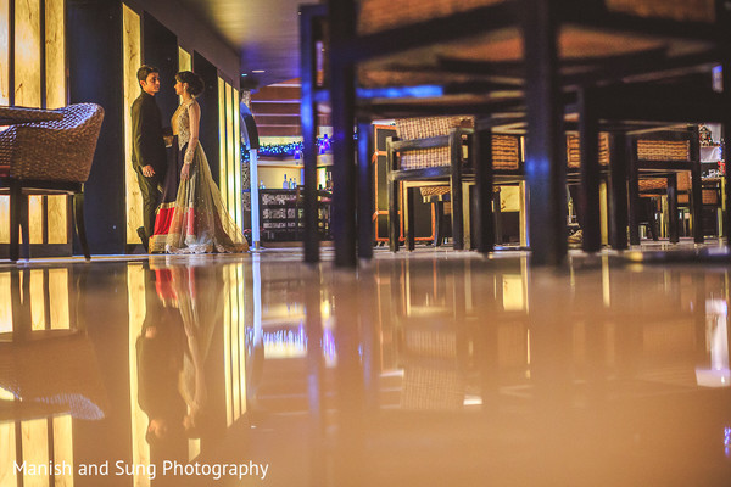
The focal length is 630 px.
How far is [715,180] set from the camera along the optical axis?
8.59m

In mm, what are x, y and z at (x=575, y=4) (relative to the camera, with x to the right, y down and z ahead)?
(382, -435, 1150)

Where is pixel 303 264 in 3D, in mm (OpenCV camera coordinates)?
(-209, 73, 2152)

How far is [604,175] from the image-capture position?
4.12 m

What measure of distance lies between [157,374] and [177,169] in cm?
579

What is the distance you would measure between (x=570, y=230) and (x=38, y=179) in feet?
18.4

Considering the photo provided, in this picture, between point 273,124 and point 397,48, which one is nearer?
point 397,48

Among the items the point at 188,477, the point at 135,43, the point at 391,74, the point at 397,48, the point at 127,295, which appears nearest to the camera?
the point at 188,477

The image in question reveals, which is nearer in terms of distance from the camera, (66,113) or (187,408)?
(187,408)

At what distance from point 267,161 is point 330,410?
13835 millimetres

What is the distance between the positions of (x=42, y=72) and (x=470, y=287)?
601cm

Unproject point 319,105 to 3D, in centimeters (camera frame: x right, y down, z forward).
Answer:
(-14, -41, 188)

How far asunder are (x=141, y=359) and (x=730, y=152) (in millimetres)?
2367

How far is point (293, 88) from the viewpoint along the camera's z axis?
13.4 metres

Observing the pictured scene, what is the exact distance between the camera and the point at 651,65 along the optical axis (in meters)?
1.52

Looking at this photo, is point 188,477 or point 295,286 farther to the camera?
point 295,286

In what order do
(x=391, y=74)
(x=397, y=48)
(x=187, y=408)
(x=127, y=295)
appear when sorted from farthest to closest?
1. (x=391, y=74)
2. (x=397, y=48)
3. (x=127, y=295)
4. (x=187, y=408)

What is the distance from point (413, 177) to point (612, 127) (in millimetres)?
1472

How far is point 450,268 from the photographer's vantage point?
171 centimetres

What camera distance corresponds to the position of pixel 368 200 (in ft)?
7.73

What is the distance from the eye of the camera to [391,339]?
1.65 ft

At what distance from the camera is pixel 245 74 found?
12000mm

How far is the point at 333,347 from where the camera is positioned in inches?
18.3
